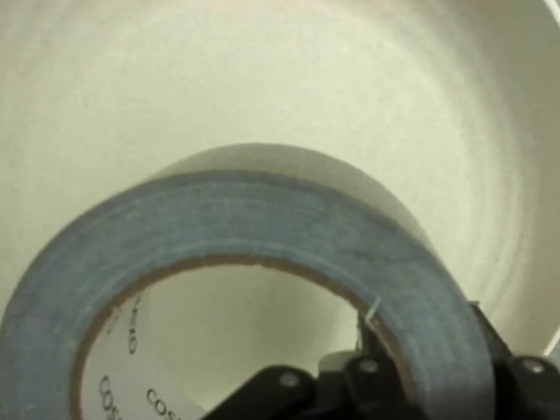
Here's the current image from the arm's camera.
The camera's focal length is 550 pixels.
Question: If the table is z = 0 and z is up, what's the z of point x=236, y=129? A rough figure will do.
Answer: ~0.00 m

